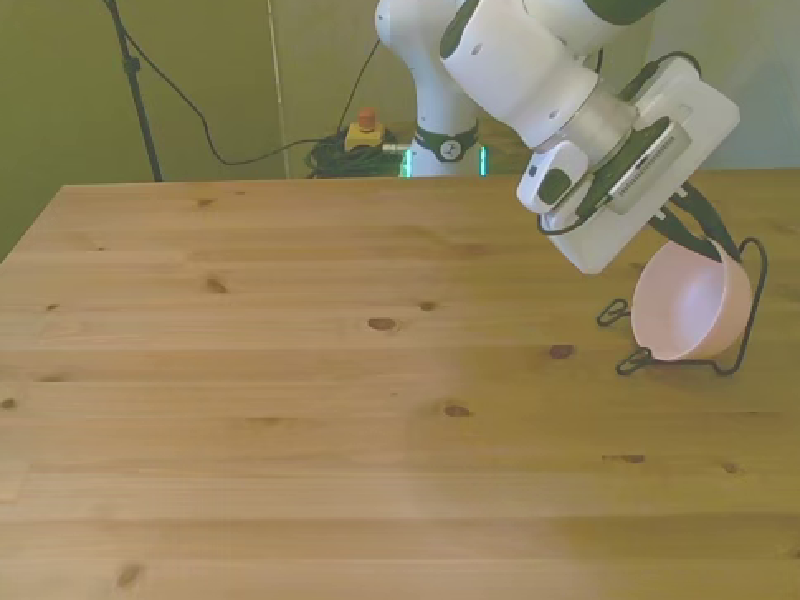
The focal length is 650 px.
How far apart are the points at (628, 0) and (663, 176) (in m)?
0.158
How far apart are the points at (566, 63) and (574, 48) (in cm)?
4.5
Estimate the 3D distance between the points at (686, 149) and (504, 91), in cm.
17.3
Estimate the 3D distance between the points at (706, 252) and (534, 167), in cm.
17.4
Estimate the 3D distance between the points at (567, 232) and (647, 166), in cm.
9.0
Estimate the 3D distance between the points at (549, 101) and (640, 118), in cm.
8.9
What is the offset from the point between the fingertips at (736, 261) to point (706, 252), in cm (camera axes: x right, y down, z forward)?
-3.4, -1.0, -1.1
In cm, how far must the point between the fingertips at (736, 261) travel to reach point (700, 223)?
5.7
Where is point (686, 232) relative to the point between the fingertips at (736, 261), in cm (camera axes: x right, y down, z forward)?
-5.3, -2.8, -1.3
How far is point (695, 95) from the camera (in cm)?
57.0
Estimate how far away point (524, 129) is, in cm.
58.2
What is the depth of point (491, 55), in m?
0.551
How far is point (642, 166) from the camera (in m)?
0.584
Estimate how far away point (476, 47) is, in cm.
55.2
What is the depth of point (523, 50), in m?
0.548
